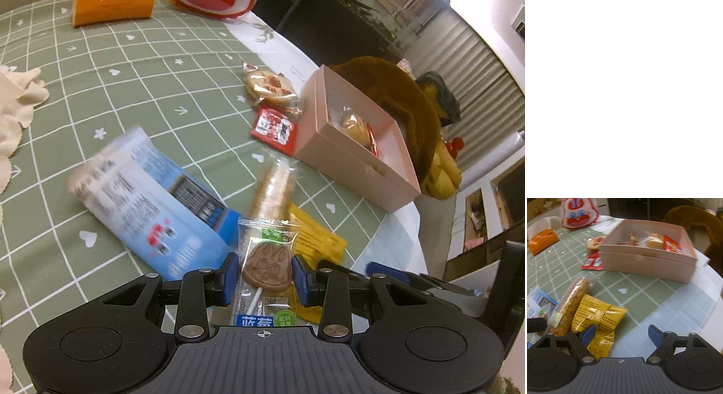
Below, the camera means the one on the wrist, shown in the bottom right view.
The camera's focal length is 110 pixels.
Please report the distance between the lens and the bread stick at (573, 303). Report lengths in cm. It's roughly 17.9 cm from the lens.
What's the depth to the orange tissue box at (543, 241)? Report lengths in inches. About 15.2 in.
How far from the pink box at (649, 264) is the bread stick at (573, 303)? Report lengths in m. approx 0.161 m
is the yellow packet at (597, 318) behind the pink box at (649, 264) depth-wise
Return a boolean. False
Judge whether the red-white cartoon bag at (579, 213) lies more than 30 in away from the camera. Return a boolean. False
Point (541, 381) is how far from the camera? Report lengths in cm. It's 2.9 cm away.
